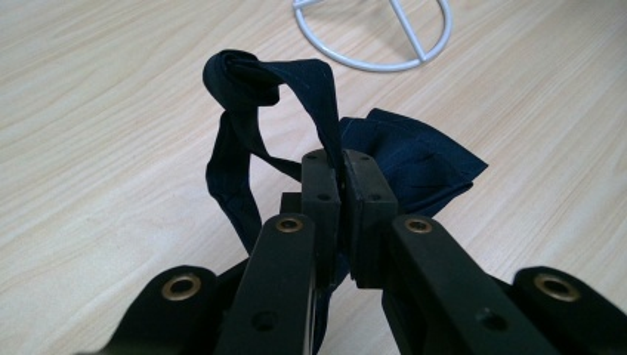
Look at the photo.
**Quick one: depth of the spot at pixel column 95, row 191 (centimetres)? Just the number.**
20.4

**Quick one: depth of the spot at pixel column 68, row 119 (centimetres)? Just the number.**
22.2

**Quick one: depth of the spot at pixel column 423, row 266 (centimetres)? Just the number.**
6.3

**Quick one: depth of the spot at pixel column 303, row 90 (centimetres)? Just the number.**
10.0

